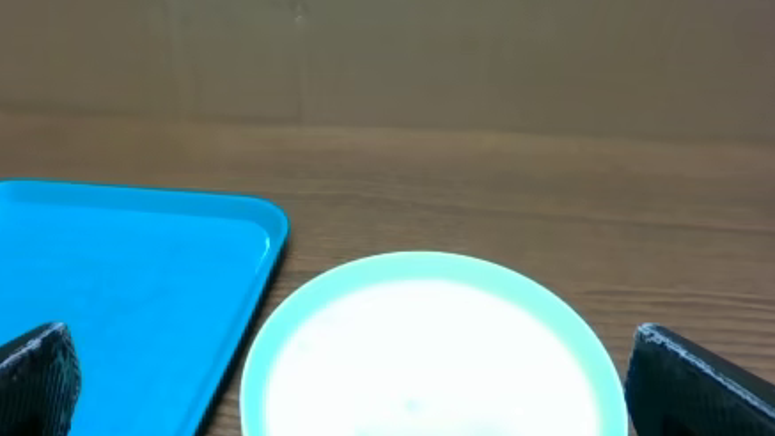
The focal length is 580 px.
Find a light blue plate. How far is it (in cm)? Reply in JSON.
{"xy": [435, 357], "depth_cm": 32.5}
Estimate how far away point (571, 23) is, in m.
0.564
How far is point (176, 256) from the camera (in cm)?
43.0
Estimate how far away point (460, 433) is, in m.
0.283
